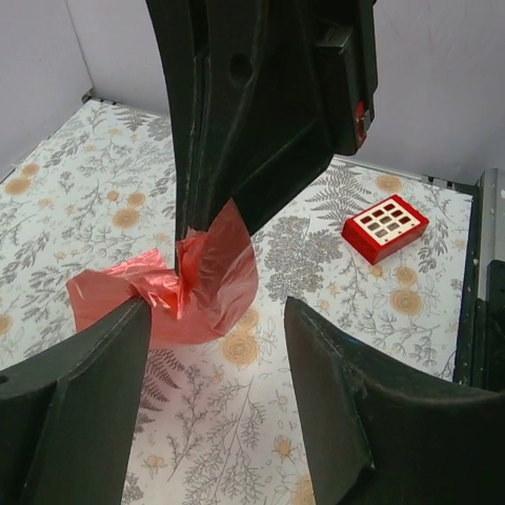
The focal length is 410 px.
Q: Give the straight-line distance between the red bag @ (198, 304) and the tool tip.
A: About 1.2 centimeters
